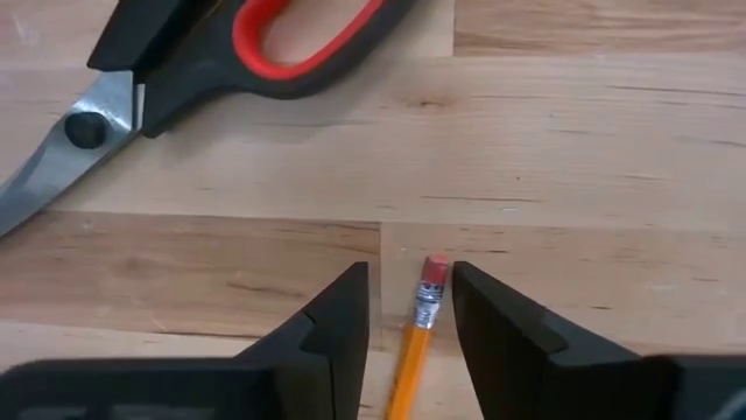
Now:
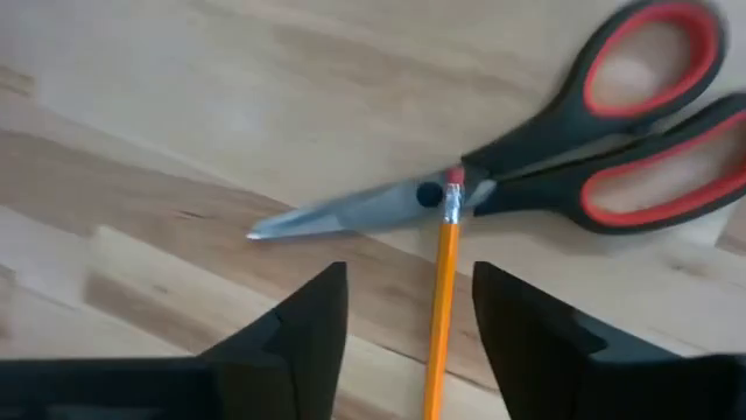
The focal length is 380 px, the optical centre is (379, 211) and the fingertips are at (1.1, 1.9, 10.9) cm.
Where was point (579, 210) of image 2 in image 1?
[251, 75]
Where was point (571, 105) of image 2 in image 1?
out of view
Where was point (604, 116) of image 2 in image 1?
out of view
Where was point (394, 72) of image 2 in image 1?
out of view
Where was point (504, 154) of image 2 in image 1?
[122, 39]
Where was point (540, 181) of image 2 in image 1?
[189, 58]
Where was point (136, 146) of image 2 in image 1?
out of view
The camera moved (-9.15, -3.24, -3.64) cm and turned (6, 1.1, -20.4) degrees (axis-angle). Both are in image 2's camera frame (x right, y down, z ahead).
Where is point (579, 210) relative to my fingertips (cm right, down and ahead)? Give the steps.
Same point in image 1: (251, 75)
Lens distortion: small
Corrected for the turn = (251, 75) rotated by (-6, -1.1, 20.4) degrees = (295, 81)
Shift in x = 295 - 579 = -284 px
Pixels from centre = 295 - 379 = -84 px
Depth = (focal length * move right - pixels from centre * move ahead) / shift = (380 * (-9.15) - (-84) * (-3.64)) / (-284) = (-3477 - 305.76) / (-284) = -3782.76 / (-284) = 13.3 cm
Right of the camera = (x - centre x) * depth / focal length = (579 - 379) * 13.3 / 380 = 7.0 cm
Down from the camera = (y - centre y) * depth / focal length = (210 - 211) * 13.3 / 380 = 0.0 cm
Offset = (right, down, depth) - fingertips = (7.0, 0.0, 13.3) - (1.1, 1.9, 10.9) = (5.9, -1.9, 2.4) cm
Is that point where the fingertips would close? no
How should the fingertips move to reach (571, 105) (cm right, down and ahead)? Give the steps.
Same point in image 1: out of view, so can't triangulate
Depth by eye ~ 12.8 cm
Right of the camera = (x - centre x) * depth / focal length = (571 - 379) * 12.8 / 380 = 6.5 cm
Down from the camera = (y - centre y) * depth / focal length = (105 - 211) * 12.8 / 380 = -3.6 cm
Offset = (right, down, depth) - fingertips = (6.5, -3.6, 12.8) - (1.1, 1.9, 10.9) = (5.4, -5.5, 1.9) cm
Is that point where the fingertips would close? no
